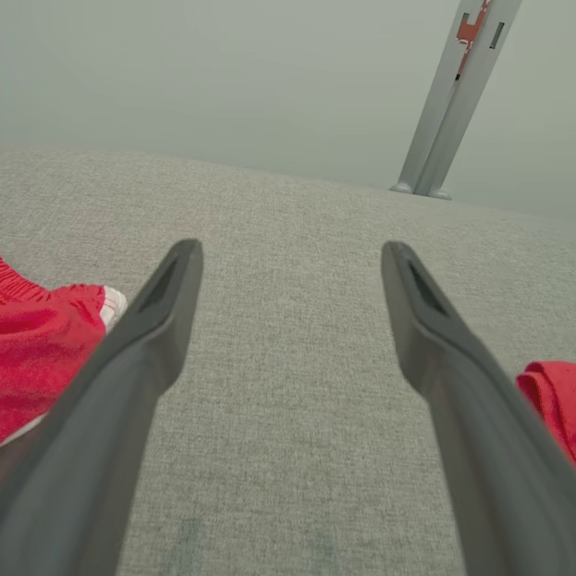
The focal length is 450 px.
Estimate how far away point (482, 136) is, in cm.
69.3
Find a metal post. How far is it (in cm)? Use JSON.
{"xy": [479, 54], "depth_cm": 62.9}
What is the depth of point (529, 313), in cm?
28.7
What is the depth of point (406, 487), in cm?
18.3
